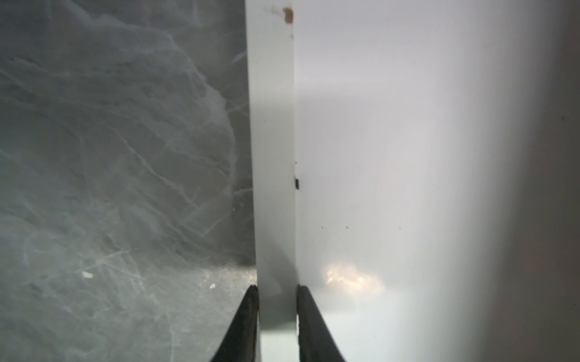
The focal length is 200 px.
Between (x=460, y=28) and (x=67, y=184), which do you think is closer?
(x=460, y=28)

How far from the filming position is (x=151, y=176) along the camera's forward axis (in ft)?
0.349

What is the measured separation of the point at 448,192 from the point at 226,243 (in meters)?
0.114

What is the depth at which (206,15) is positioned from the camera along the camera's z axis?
0.095 metres

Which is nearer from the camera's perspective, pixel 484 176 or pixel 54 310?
pixel 484 176

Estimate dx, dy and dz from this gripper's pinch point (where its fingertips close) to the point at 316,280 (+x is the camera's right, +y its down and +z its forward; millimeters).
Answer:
(22, 0, 19)

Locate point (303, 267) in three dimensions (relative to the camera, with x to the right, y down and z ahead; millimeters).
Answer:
(14, 44, 113)

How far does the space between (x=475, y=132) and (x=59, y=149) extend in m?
0.200

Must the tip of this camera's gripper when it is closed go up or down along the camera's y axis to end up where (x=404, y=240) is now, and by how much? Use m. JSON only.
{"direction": "up", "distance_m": 0.024}

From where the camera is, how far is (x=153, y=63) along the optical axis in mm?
98

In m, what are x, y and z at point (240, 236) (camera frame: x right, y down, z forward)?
(-0.021, 0.028, 0.113)

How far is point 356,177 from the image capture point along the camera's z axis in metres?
0.096

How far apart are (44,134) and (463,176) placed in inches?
8.07

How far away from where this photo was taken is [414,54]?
8.4cm

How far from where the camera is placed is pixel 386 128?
9.1 centimetres

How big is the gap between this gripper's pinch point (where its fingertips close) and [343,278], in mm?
40

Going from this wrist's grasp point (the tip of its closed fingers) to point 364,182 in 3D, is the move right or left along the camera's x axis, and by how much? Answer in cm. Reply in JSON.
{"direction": "right", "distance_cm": 4.1}

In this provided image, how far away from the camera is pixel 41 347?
0.391ft

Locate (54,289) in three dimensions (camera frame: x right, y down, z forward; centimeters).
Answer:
(-12.7, 5.6, 11.4)

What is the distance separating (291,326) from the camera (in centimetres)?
8.9

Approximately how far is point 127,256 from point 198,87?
0.095 m

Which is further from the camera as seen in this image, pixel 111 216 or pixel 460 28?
pixel 111 216

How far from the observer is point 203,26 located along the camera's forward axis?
9.6cm

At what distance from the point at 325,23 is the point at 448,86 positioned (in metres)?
0.058
